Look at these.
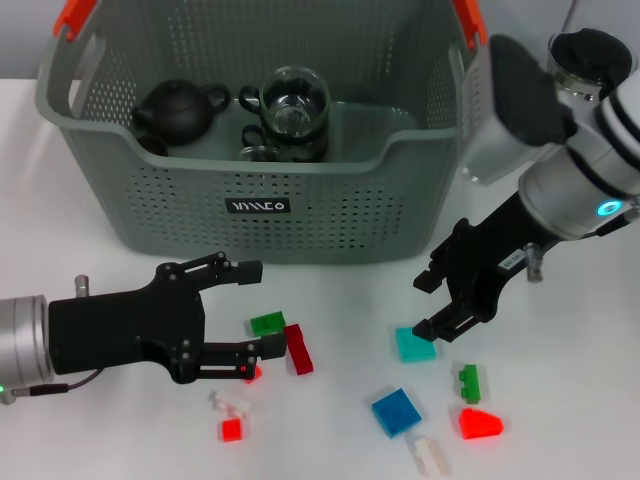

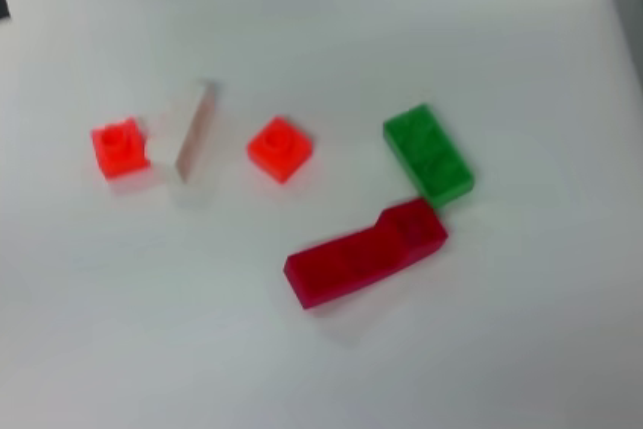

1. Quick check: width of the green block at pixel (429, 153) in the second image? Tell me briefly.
Probably around 0.7 inches.
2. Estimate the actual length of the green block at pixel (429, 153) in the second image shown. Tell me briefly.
1.3 inches, roughly.
